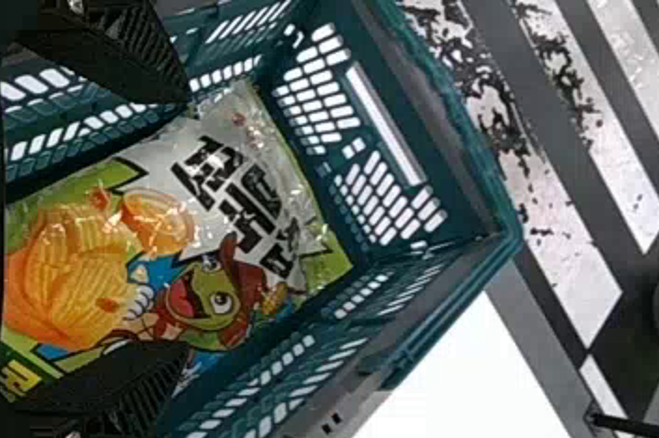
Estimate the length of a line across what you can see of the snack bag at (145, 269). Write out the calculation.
True size: about 14.0 cm
Edge pixels: (90, 167), (202, 374)
Size in pixels = sqrt((202 - 90)^2 + (374 - 167)^2) = 235 px
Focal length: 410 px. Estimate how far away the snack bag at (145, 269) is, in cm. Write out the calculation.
Distance = focal length * true size / size in pixels = 410 * 14.0 / 235 = 24.4 cm
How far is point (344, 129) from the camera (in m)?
0.29
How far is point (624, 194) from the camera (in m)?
2.07
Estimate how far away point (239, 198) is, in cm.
26.9
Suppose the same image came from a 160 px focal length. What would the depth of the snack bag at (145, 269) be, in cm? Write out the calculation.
Distance = focal length * true size / size in pixels = 160 * 14.0 / 235 = 9.5 cm
